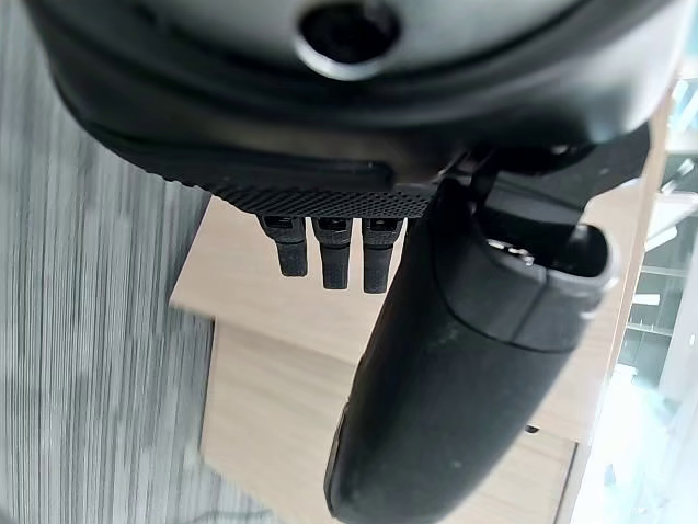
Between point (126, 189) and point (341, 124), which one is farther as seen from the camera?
point (126, 189)

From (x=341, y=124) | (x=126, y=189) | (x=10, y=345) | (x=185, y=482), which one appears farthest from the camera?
(x=185, y=482)

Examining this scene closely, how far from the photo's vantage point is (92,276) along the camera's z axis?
2.189 feet

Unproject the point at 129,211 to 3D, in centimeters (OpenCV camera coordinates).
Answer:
(-44.6, -10.2, 70.5)

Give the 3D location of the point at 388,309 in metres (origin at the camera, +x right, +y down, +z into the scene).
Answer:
(0.008, 0.009, 0.063)

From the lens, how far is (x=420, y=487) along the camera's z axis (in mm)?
63

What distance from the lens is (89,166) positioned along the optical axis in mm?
640

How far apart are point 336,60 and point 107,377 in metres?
0.876

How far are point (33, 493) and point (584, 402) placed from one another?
0.958 meters

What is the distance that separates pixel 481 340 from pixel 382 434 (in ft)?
0.087

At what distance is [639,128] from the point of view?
0.049 meters

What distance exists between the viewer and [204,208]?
83.6 cm

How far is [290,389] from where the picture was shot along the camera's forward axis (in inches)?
27.84

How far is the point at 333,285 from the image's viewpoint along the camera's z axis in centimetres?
19.5

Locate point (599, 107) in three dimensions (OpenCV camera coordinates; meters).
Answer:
(0.035, -0.021, 0.045)

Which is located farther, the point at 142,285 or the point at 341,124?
the point at 142,285

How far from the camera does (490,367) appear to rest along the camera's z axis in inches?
2.10

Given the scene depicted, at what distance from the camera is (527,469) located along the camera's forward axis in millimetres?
447

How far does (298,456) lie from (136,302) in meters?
0.479

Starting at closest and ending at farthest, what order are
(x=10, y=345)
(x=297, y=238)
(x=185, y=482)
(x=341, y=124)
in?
(x=341, y=124) → (x=297, y=238) → (x=10, y=345) → (x=185, y=482)

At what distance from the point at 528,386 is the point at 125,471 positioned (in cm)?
99.9

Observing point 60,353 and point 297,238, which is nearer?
point 297,238

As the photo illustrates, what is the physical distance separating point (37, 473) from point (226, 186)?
89.1cm
